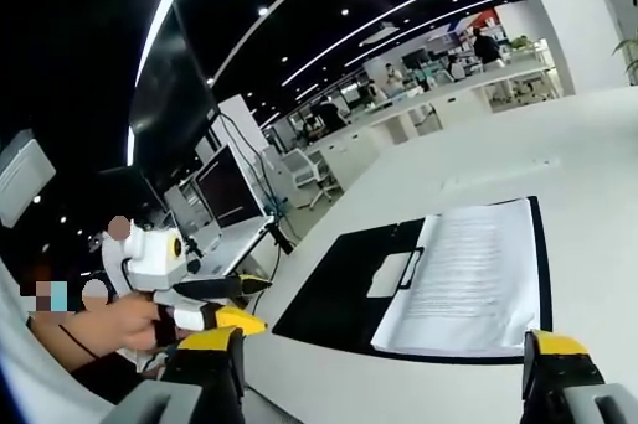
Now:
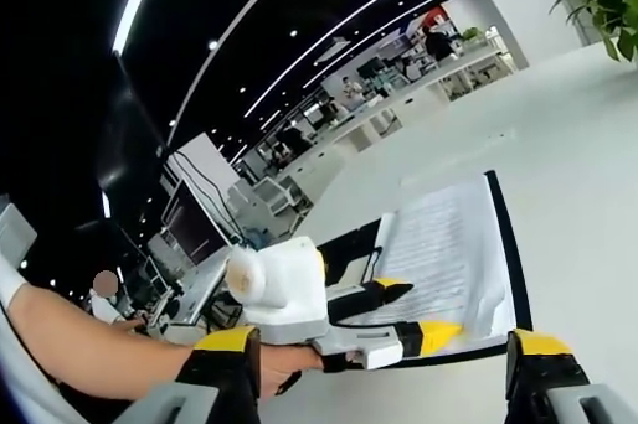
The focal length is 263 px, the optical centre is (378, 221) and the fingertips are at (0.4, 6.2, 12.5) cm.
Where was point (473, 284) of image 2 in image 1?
[507, 298]
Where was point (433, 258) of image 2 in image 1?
[473, 266]
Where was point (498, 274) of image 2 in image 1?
[530, 295]
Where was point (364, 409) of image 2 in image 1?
[380, 390]
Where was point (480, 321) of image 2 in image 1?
[510, 333]
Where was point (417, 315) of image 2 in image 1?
[451, 316]
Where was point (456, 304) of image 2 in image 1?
[489, 312]
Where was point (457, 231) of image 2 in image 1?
[497, 246]
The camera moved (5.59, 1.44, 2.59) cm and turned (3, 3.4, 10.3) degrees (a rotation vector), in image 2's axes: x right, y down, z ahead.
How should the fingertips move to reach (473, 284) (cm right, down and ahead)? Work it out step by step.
Match in image 1: (507, 298)
Lens distortion: too large to triangulate
Depth ≈ 25.9 cm
Right of the camera ≈ 10.1 cm
Down from the camera ≈ 6.7 cm
From the fingertips = (right, down, depth) - fingertips = (10.1, 6.7, 25.9) - (0.4, 6.2, 12.5) = (9.7, 0.5, 13.4) cm
Is that point where the fingertips would close? no
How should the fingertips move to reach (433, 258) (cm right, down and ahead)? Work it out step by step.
Match in image 1: (473, 266)
Lens distortion: too large to triangulate
Depth ≈ 33.5 cm
Right of the camera ≈ 7.3 cm
Down from the camera ≈ 4.9 cm
From the fingertips = (right, down, depth) - fingertips = (7.3, 4.9, 33.5) - (0.4, 6.2, 12.5) = (6.9, -1.3, 21.0) cm
Is that point where the fingertips would close? no
